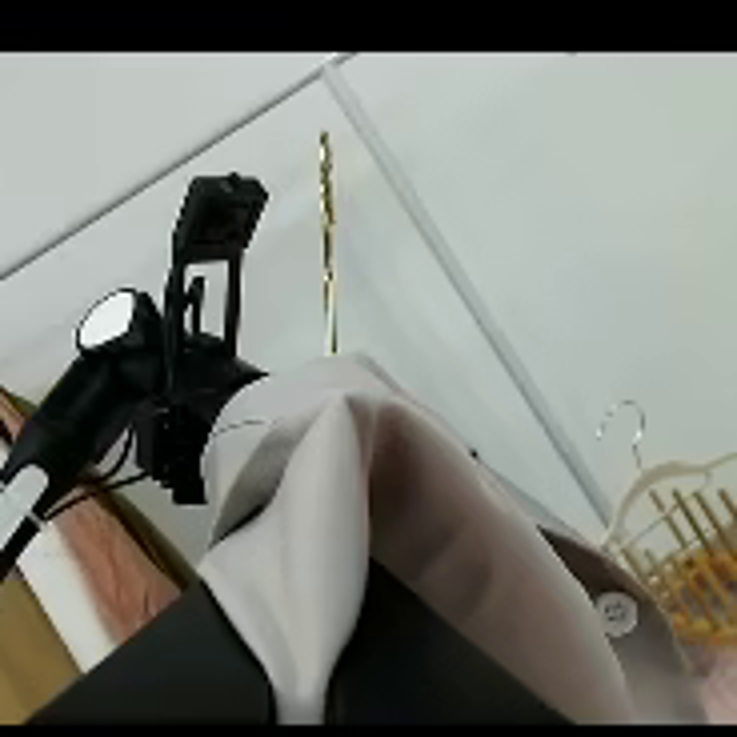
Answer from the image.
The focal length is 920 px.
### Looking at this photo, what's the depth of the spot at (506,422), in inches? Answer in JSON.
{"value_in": 57.1}

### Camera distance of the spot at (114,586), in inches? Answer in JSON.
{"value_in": 44.1}

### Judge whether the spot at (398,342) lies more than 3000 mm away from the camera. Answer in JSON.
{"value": false}

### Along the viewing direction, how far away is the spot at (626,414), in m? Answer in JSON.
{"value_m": 1.398}

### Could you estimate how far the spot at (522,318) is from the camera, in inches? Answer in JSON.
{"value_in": 56.5}

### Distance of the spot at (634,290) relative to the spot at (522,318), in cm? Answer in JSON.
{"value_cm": 16.3}

